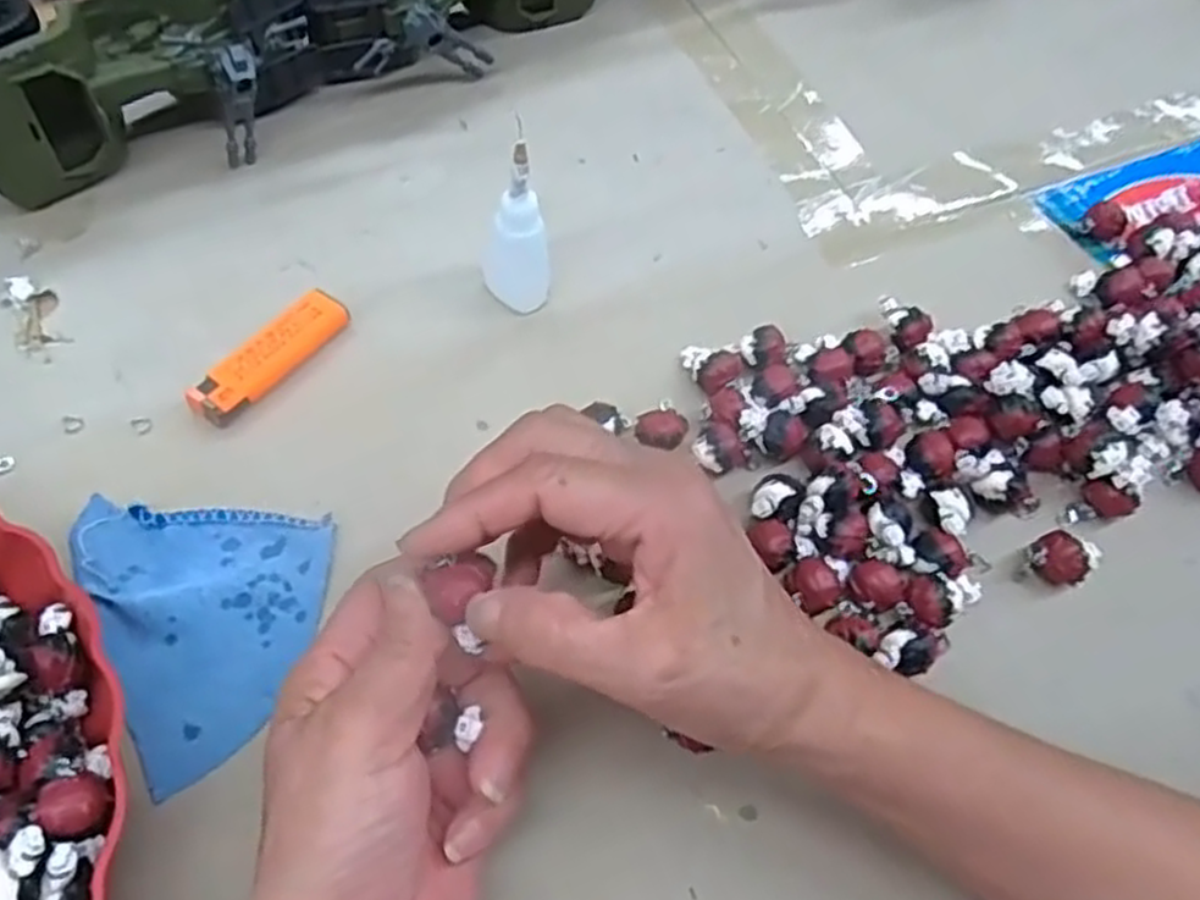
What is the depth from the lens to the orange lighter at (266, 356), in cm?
41.6
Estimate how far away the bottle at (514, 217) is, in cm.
41.4
